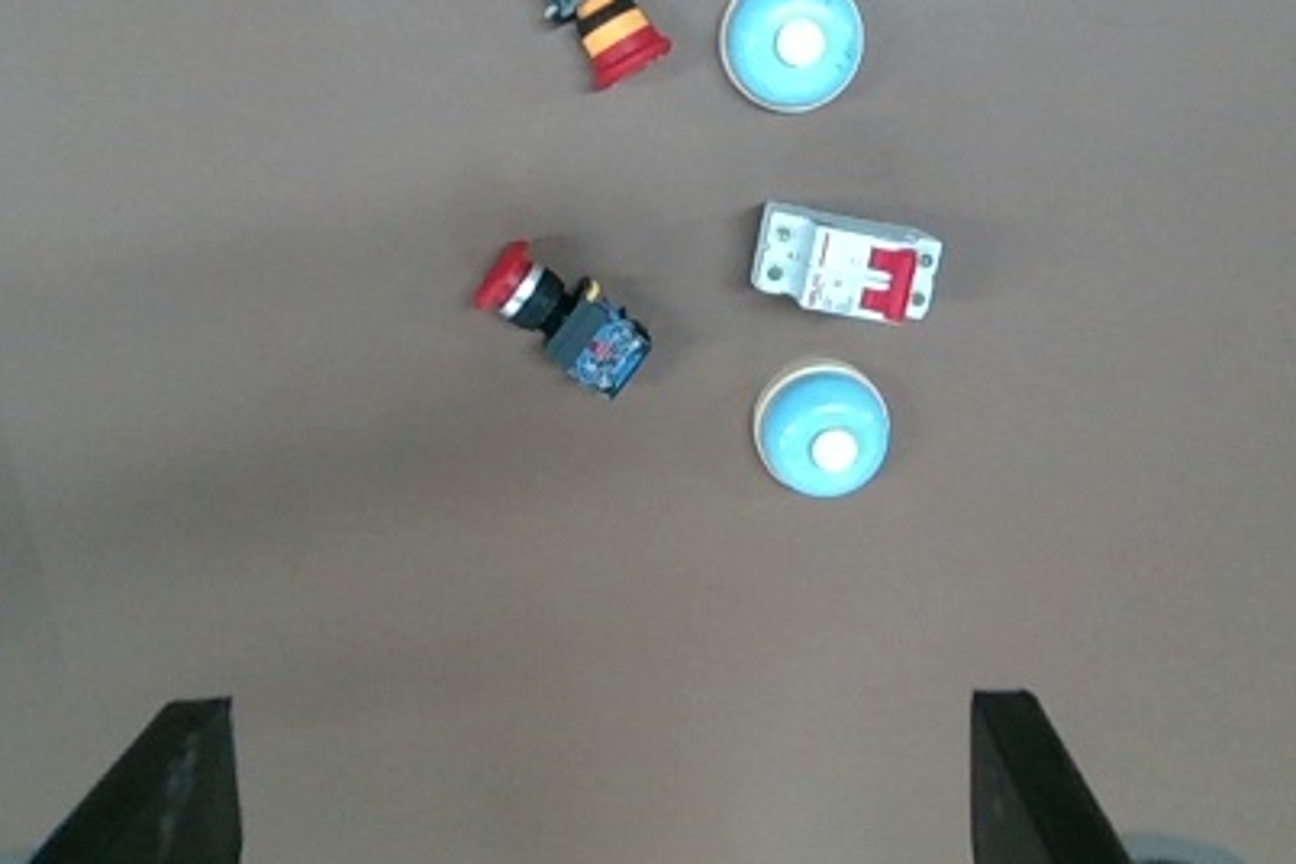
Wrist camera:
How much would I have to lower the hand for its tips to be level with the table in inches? 16.8 inches
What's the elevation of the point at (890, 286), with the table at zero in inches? 2.6 inches
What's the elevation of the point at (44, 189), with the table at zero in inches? 0.0 inches
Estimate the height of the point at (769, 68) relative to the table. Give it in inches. 1.4 inches
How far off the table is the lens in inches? 22.7 inches
